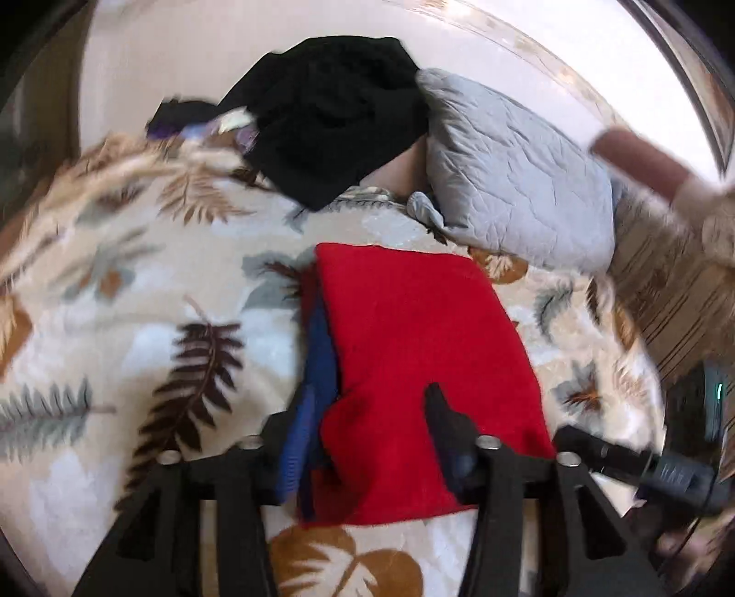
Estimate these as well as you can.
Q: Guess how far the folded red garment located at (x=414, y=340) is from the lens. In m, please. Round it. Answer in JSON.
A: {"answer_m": 0.20}
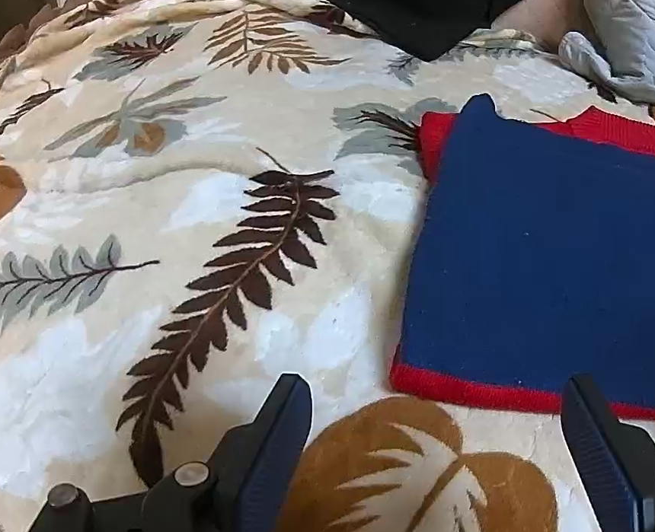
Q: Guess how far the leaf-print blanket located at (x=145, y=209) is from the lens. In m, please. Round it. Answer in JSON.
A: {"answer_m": 0.29}
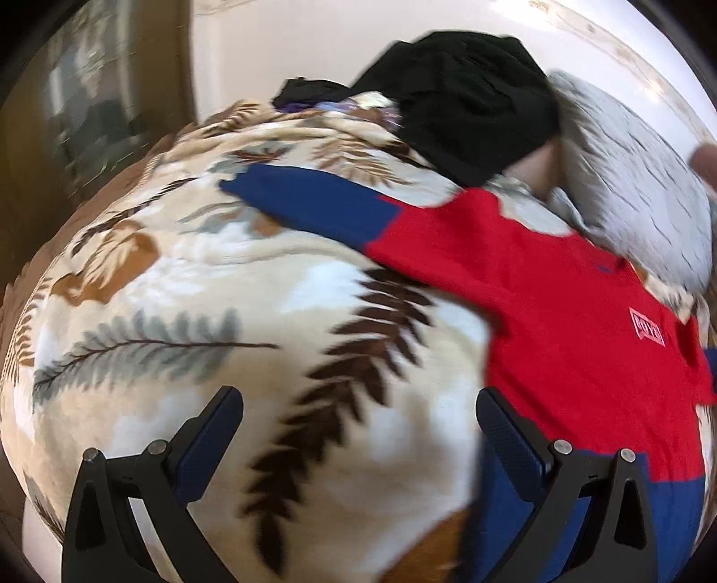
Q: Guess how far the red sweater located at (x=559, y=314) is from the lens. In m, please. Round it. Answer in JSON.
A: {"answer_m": 0.20}
